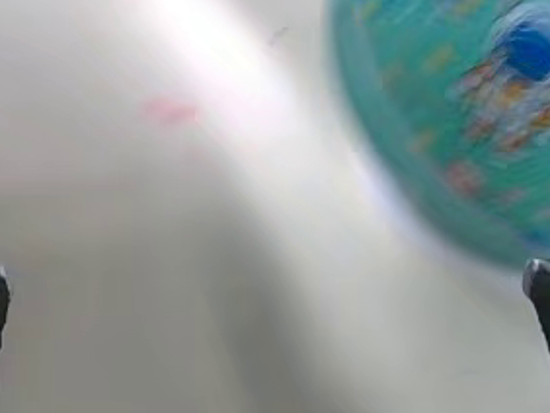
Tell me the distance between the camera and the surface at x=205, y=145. ~0.312 m
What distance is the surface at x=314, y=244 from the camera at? ~0.291 m
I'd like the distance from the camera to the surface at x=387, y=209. ~0.307 m
